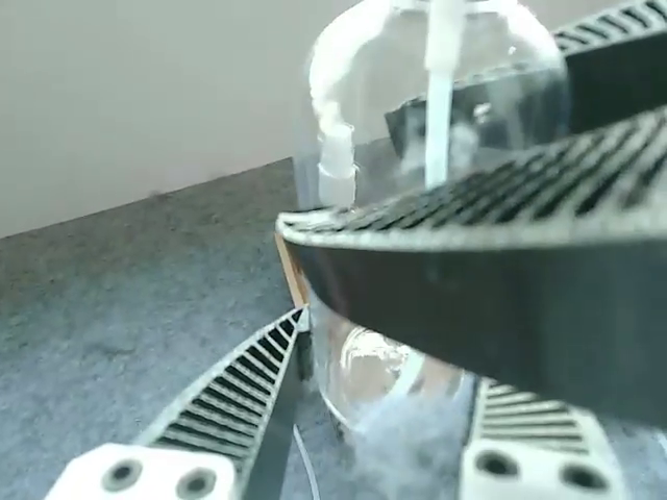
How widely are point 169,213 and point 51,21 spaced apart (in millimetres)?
170

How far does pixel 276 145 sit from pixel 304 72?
74 millimetres

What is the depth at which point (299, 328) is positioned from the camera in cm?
12.8

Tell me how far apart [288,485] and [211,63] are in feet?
1.086

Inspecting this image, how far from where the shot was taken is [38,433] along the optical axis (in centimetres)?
27.7

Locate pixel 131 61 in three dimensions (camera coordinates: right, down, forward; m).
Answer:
(-0.163, -0.152, 0.384)

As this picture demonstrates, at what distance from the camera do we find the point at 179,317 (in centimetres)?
33.2

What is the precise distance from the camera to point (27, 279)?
1.255ft

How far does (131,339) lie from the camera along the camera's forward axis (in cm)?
32.3

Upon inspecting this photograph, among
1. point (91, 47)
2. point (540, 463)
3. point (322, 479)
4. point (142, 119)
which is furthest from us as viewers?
point (142, 119)

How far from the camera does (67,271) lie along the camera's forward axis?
38.5 centimetres

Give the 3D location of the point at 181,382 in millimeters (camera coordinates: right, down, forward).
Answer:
(-93, 83, 291)

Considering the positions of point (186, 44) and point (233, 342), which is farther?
point (186, 44)

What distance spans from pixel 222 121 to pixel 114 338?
21.4 cm

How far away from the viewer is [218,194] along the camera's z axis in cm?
44.4

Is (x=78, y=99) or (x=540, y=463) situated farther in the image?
(x=78, y=99)

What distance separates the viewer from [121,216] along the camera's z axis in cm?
43.4

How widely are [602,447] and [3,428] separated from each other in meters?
0.326

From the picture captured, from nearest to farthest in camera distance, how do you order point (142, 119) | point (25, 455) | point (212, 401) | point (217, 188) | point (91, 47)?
1. point (212, 401)
2. point (25, 455)
3. point (91, 47)
4. point (142, 119)
5. point (217, 188)

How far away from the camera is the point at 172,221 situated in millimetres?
420

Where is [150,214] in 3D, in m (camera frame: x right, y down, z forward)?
(-0.167, -0.032, 0.432)

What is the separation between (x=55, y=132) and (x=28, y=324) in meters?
0.164

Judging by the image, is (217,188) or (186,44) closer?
(186,44)
